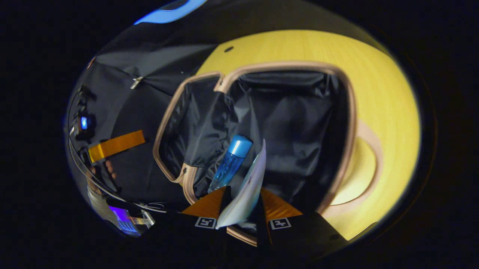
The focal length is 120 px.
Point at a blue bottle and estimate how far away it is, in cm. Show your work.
Location: (230, 164)
Edges: (220, 161), (237, 170)
Span in pixels = √((237 - 220)² + (170 - 161)²) = 19 px
True span ≈ 3.6 cm
Distance from the camera = focal length · true span / span in pixels = 120 · 3.6 / 19 = 22.7 cm
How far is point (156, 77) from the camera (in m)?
0.47
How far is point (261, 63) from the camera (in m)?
0.19
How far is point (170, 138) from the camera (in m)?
0.31
